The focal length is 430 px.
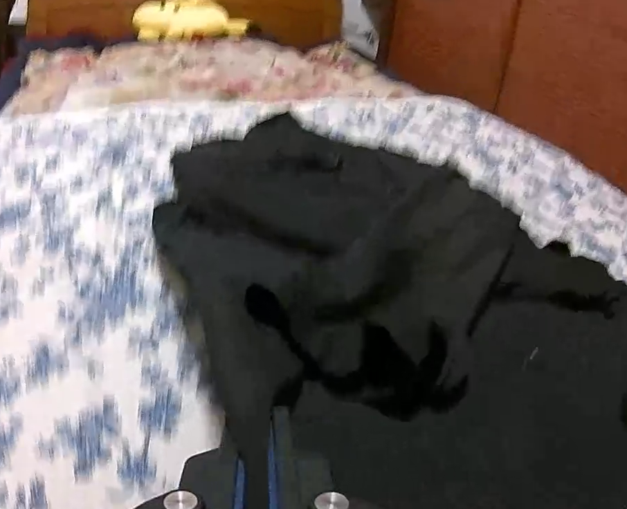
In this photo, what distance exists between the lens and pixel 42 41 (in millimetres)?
1265

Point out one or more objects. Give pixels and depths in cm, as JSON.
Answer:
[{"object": "black coat", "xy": [407, 294], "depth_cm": 32.1}, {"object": "bed", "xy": [26, 335], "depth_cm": 23.9}, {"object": "yellow plush toy", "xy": [189, 17], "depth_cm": 146.5}]

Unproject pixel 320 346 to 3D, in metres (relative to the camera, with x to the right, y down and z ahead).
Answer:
(0.004, 0.055, 0.255)

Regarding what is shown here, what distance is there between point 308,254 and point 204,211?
0.109 m

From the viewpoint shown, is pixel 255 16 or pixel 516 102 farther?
pixel 255 16

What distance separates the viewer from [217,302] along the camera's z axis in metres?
0.276

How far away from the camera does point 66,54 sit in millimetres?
1241

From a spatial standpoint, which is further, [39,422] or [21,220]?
[21,220]

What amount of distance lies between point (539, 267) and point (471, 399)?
0.719 ft

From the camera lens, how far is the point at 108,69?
115.4cm

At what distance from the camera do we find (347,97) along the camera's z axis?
3.199 ft

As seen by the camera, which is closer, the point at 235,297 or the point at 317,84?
the point at 235,297

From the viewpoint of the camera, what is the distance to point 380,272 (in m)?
0.335

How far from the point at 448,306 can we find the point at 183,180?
308mm

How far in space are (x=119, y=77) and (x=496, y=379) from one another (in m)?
1.180

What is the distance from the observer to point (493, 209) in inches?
19.31

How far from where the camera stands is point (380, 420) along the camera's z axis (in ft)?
0.714

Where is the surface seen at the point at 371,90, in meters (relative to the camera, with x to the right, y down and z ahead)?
(0.177, -0.476, 1.174)
